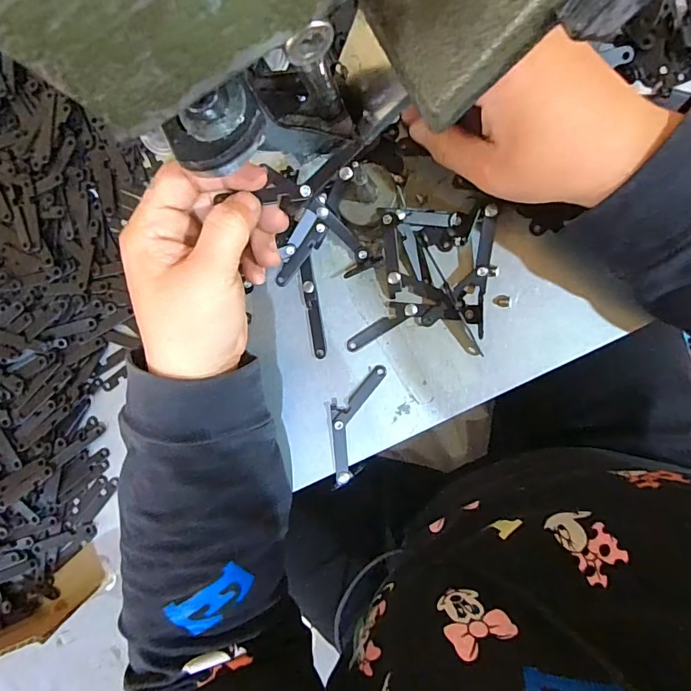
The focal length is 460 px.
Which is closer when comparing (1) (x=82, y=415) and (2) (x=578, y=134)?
(2) (x=578, y=134)

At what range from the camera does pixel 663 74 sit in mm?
277

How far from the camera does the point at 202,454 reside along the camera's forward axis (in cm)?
25.3

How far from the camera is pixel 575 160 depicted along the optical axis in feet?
0.714

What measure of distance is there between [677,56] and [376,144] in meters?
0.182

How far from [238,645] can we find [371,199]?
0.934 feet

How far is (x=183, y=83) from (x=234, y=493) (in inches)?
9.37

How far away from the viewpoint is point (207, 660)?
27.1cm

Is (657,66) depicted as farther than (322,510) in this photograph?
No

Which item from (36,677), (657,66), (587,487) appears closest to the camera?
(657,66)

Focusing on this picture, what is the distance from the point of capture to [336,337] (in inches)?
12.36

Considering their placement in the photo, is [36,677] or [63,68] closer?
[63,68]

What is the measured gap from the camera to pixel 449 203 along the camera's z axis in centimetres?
29.8

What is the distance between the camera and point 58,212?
1.110 feet

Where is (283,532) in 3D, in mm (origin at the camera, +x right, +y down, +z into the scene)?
(-41, 123, 305)

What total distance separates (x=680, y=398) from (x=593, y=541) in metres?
0.231

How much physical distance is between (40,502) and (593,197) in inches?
16.49

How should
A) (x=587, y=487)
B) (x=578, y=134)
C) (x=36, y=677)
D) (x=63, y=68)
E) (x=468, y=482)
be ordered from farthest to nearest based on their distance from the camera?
1. (x=36, y=677)
2. (x=468, y=482)
3. (x=587, y=487)
4. (x=578, y=134)
5. (x=63, y=68)

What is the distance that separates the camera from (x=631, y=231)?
231 mm

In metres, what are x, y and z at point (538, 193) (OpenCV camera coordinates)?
(0.097, -0.076, 0.233)

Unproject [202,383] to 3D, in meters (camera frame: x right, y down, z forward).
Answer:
(-0.076, 0.020, 0.247)

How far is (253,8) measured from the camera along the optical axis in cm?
7.3

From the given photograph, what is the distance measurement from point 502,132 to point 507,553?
257mm
